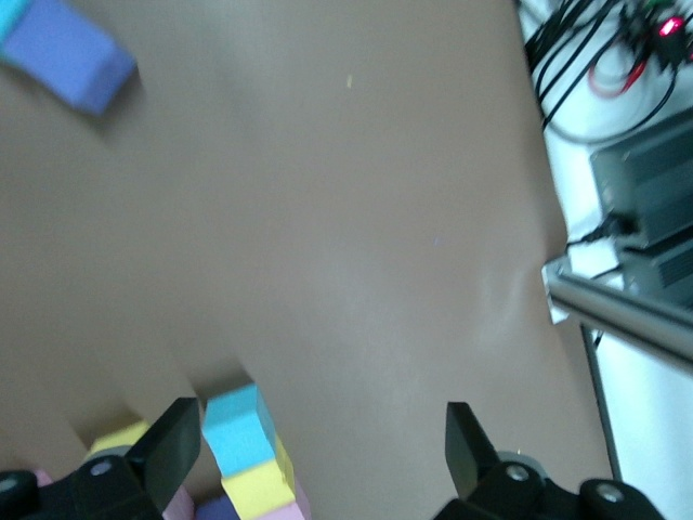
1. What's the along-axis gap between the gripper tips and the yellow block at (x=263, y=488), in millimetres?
255 millimetres.
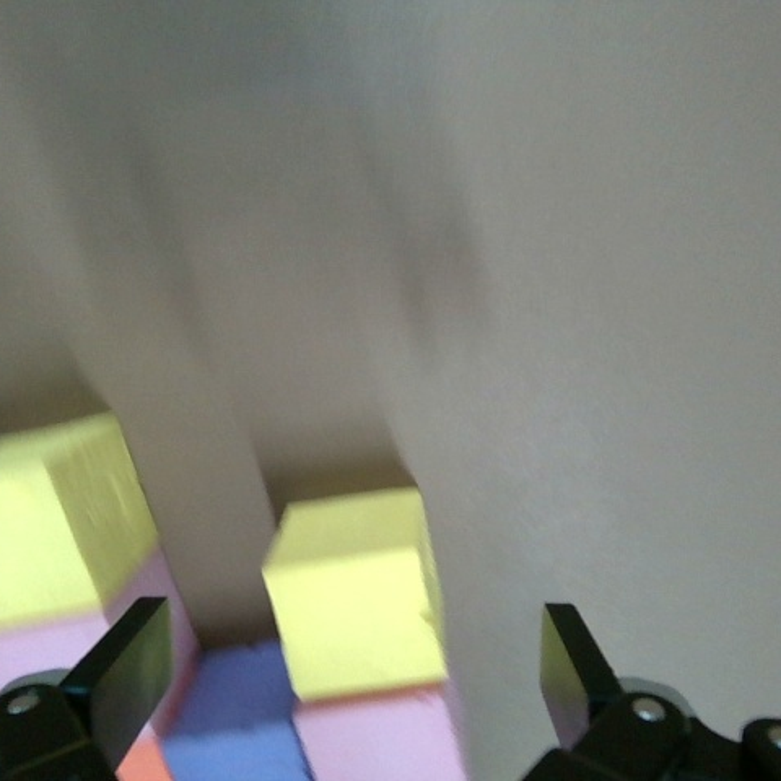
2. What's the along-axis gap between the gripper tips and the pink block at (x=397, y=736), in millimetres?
70 millimetres.
